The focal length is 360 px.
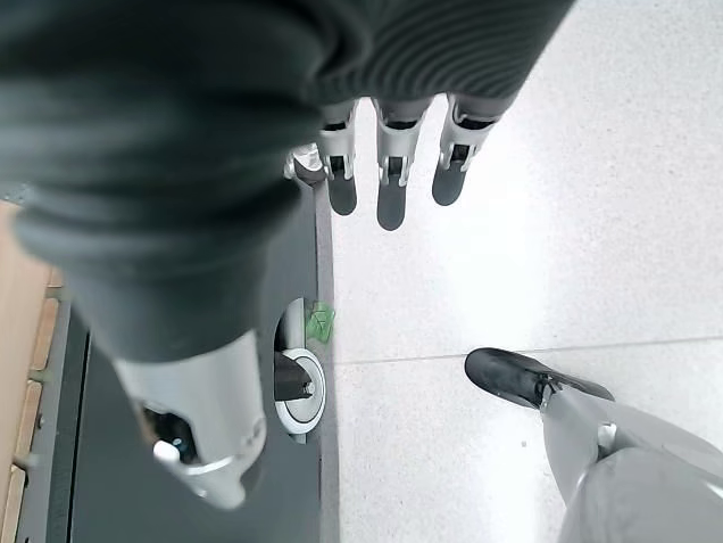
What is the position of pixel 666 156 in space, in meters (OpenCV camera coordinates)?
(0.424, -0.159, 0.527)

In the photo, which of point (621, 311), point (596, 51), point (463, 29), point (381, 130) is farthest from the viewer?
point (596, 51)

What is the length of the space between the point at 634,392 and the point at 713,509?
1.151ft

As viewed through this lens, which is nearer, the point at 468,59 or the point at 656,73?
the point at 468,59

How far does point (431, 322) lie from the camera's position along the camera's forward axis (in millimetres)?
597

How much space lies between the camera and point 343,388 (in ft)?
2.062

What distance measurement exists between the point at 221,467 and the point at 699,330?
60.2 cm

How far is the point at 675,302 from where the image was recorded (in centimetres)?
48.4

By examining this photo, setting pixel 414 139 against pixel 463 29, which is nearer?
pixel 463 29

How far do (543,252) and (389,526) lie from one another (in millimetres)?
485

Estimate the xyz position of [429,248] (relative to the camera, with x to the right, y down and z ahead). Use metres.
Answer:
(0.116, -0.039, 0.629)

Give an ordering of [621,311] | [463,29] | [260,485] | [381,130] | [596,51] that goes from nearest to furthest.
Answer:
[463,29], [381,130], [260,485], [621,311], [596,51]

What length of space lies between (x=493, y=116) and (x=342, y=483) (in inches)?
24.53

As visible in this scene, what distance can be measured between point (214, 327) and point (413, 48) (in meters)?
0.061

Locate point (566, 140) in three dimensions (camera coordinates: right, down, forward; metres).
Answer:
(0.315, -0.200, 0.582)

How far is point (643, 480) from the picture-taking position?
0.648ft

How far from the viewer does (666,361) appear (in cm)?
47.2

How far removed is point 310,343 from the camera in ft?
2.154

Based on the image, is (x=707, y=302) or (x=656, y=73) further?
(x=656, y=73)

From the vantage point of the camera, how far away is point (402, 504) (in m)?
0.546

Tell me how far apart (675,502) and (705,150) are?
0.530m

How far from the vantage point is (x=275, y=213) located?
0.200 ft

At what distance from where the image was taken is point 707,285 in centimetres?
47.6
